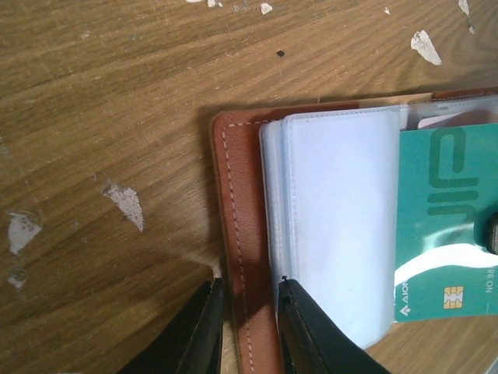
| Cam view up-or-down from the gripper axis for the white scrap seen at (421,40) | up |
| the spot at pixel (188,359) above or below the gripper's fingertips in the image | below |
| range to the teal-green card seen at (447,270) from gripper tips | 8.7 centimeters |
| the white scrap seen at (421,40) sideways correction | right 7.3 centimeters |
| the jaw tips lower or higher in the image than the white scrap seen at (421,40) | lower |
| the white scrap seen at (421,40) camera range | 12.9 centimeters |
